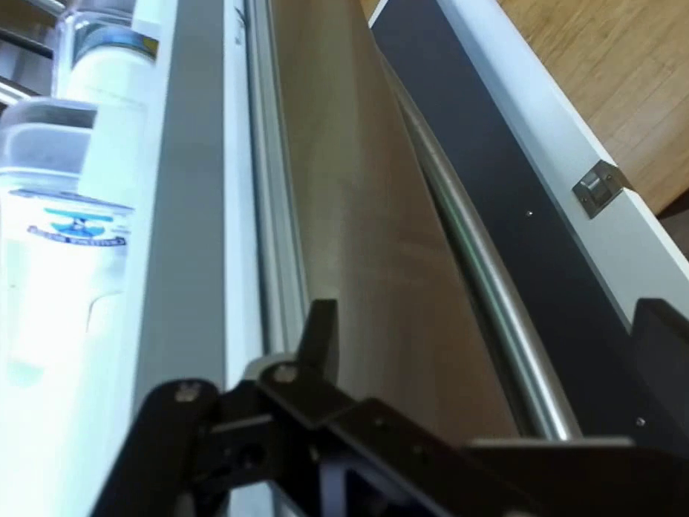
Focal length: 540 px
Prompt: whats closer to the camera the point at (x=615, y=296) or the dark panel at (x=486, y=142)
Response: The point at (x=615, y=296)

Prompt: How far away from the viewer does the point at (x=579, y=177) sit? (Unit: m)
Response: 0.800 meters

Prompt: the camera and the point at (x=578, y=466) more than 0.2 meters apart?
Response: No

Prompt: Say the depth of the point at (x=611, y=301). (Unit: m)
Response: 0.629 meters

